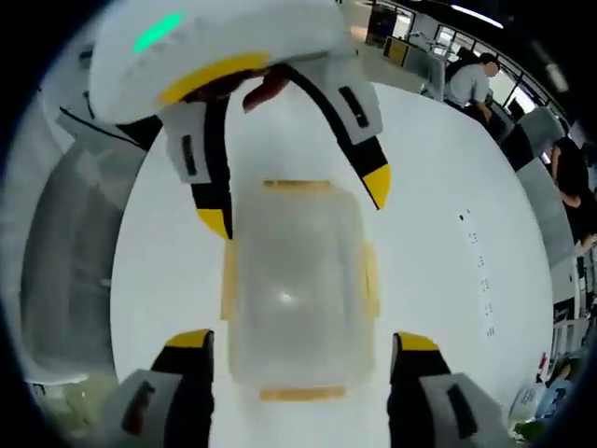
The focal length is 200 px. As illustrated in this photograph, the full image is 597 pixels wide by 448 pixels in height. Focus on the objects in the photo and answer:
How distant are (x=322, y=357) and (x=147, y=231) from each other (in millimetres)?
286

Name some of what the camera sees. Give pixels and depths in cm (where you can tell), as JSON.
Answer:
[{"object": "grey chair", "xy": [65, 271]}, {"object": "table", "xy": [448, 280], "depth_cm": 21.4}]

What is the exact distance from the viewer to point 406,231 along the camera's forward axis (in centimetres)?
23.9

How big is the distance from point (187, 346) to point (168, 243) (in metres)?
0.195

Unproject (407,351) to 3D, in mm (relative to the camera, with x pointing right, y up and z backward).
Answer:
(52, -54, -73)

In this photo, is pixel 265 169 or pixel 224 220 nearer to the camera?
pixel 224 220

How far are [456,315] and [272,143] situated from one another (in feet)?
1.262

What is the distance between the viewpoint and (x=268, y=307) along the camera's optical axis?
0.198m

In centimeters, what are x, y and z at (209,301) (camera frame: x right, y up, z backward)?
(-10.2, -7.1, -19.6)

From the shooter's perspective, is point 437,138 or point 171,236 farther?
point 437,138

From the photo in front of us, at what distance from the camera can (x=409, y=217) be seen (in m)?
0.248

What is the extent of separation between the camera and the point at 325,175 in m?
0.265

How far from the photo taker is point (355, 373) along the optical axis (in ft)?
0.565

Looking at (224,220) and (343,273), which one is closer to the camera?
(224,220)

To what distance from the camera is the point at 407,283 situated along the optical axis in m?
0.213

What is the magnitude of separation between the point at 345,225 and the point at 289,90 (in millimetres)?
379

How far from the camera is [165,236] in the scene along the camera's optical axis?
22.2 cm

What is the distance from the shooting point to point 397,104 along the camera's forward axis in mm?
387
